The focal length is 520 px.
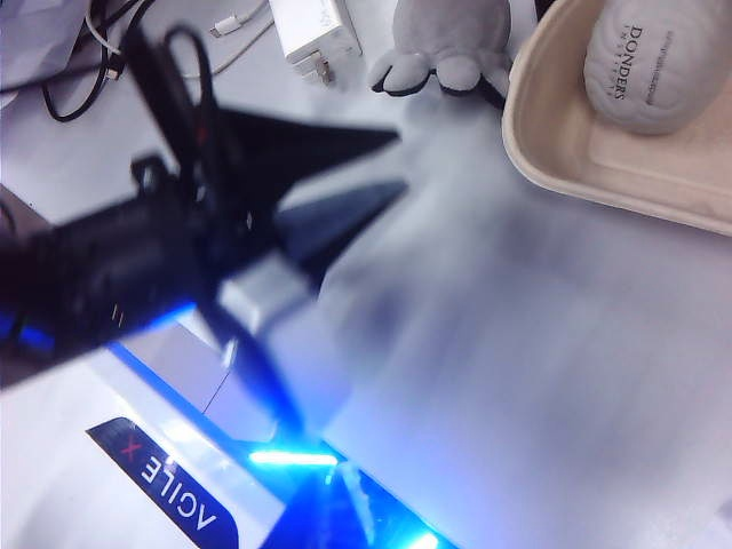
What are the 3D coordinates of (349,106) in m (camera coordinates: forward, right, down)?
(0.340, -0.015, -0.108)

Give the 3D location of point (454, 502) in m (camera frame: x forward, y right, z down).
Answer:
(0.261, 0.041, 0.115)

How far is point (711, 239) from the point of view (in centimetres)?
24.6

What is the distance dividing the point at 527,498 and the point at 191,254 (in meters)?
0.190

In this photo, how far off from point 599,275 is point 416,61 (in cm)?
14.0

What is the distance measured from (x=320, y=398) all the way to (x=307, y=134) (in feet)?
0.404

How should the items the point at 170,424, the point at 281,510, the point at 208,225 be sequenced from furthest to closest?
the point at 170,424
the point at 281,510
the point at 208,225

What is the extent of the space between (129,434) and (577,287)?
0.939ft

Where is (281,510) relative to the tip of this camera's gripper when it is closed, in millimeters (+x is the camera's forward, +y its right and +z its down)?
(194, -41, 95)

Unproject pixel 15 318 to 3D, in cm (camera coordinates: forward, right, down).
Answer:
(19.3, -13.2, 1.7)

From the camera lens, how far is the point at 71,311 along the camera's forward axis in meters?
0.211

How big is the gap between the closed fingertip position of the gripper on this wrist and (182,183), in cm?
15.7

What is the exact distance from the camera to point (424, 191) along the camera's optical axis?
1.004ft

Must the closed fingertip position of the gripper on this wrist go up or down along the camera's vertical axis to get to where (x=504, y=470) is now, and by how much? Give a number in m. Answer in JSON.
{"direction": "down", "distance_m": 0.060}

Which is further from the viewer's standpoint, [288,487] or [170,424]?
[170,424]

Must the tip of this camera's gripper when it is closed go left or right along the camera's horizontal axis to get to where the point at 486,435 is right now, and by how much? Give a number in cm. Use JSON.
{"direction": "right", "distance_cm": 6.6}

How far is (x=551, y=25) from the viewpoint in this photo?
0.251 m

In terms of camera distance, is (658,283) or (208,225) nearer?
(208,225)

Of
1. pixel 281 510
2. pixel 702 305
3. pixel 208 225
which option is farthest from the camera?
pixel 281 510

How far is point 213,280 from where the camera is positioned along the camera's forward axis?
0.708ft

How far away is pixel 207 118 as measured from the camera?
8.08 inches

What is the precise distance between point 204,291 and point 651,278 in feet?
0.679

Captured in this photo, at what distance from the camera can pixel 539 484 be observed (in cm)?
24.8

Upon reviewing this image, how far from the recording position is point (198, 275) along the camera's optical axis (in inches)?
8.42

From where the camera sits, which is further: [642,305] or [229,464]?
[229,464]

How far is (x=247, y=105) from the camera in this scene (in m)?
0.372

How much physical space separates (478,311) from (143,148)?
0.288m
